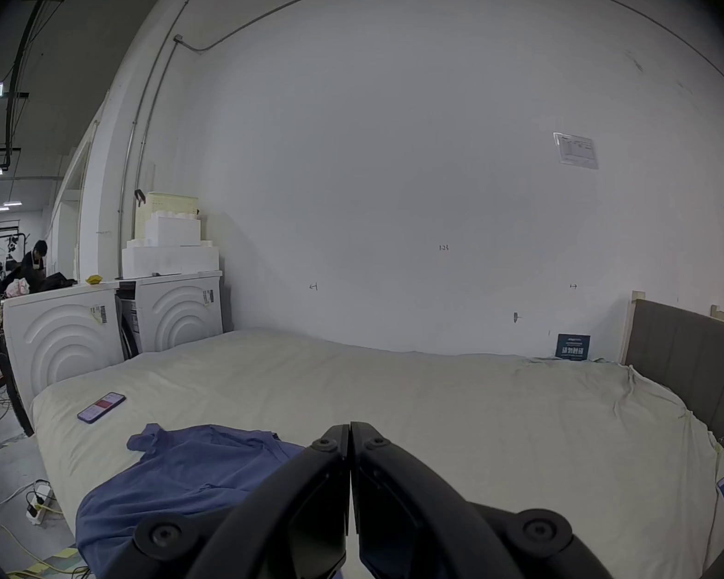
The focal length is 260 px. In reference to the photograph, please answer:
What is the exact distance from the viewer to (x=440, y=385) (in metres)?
0.76

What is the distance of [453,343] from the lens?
1.12m

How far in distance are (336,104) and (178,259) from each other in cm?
119.5

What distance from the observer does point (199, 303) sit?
50.30 inches

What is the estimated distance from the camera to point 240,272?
1529 millimetres

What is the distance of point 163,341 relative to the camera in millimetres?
1039

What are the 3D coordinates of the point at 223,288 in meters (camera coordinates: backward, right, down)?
(-1.597, -0.917, -0.022)

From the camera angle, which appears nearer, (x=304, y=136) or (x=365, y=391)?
(x=365, y=391)

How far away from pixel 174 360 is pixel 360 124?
1.39 meters

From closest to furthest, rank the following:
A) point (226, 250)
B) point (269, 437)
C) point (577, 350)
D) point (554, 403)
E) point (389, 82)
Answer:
point (269, 437), point (554, 403), point (577, 350), point (389, 82), point (226, 250)

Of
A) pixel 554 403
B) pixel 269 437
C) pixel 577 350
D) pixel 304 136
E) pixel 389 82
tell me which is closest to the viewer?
pixel 269 437

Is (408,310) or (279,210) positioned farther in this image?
(279,210)

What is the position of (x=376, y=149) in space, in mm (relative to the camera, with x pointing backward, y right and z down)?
(-1178, 72, -687)

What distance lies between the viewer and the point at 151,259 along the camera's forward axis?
1016 mm

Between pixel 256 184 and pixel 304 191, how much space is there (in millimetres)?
370

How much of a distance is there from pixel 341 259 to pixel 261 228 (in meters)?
0.55

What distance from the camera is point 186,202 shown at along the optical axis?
1.36 m

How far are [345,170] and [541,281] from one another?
3.455ft

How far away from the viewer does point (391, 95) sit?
3.675 ft

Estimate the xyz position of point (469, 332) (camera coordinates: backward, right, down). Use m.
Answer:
(-1.097, 0.479, 0.187)

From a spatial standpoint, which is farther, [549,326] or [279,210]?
[279,210]

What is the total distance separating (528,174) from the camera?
95.3 centimetres

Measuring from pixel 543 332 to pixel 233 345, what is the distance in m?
1.40
